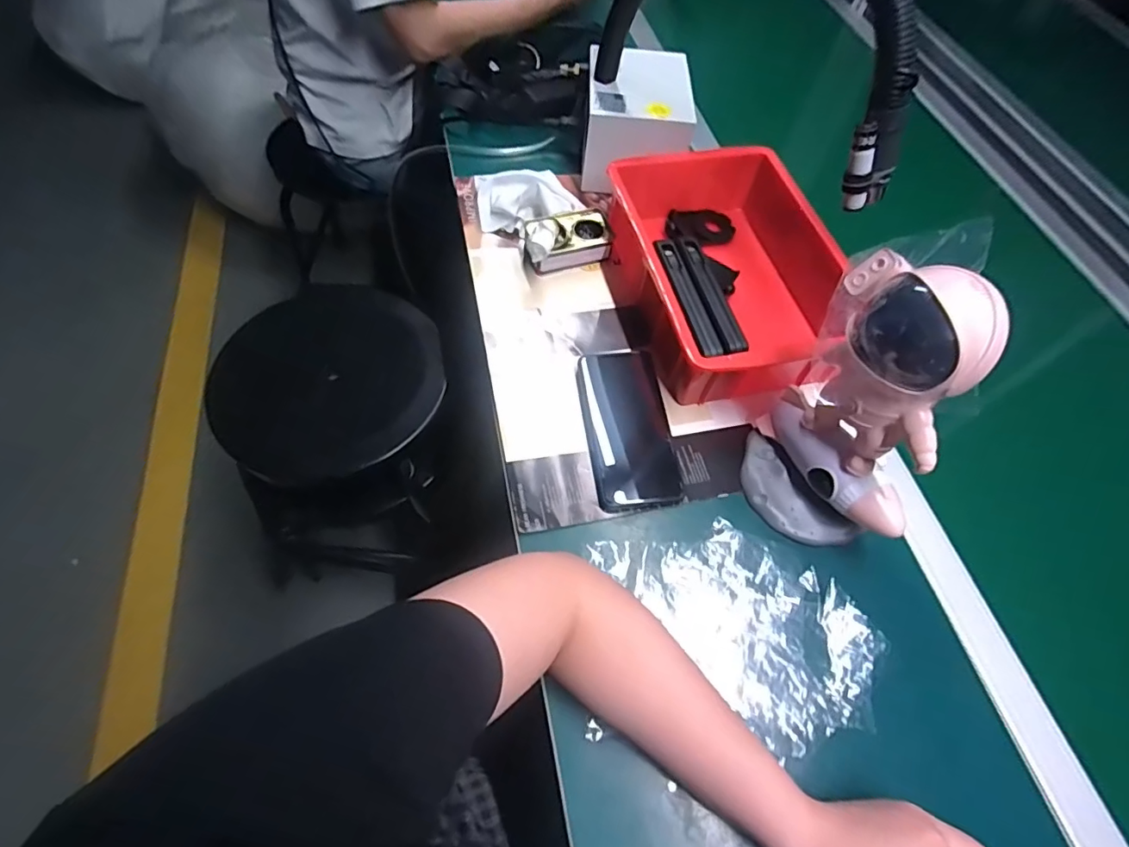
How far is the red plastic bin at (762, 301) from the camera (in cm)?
56.8
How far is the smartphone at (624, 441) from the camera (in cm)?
51.6
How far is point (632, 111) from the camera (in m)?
0.609
